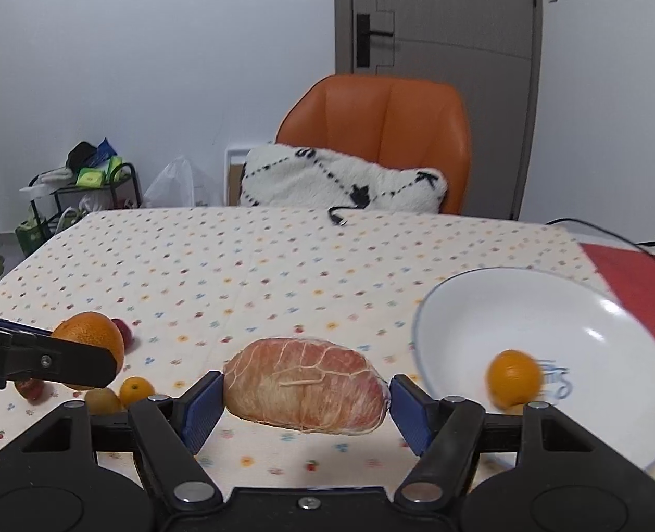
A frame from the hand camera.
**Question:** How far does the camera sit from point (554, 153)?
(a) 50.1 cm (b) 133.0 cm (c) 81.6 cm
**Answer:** b

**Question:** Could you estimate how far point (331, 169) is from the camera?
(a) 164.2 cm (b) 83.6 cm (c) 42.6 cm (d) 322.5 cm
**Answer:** b

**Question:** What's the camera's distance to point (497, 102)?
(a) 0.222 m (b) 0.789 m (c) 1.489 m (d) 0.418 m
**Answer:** c

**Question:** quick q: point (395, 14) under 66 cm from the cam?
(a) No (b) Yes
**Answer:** a

